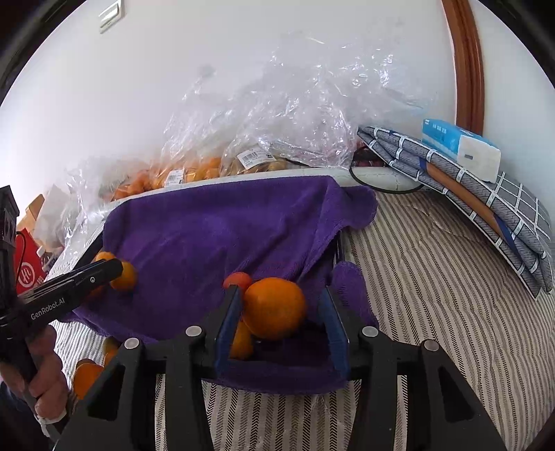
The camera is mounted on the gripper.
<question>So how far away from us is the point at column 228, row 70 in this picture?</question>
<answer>30.9 centimetres</answer>
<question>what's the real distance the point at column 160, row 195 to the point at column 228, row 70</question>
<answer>27.0 centimetres</answer>
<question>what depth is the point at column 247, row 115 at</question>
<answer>33.0 centimetres</answer>
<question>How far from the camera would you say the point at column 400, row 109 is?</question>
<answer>17.5 centimetres</answer>
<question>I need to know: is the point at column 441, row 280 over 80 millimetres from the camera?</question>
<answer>yes</answer>
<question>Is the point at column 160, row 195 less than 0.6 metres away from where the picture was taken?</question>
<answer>yes</answer>
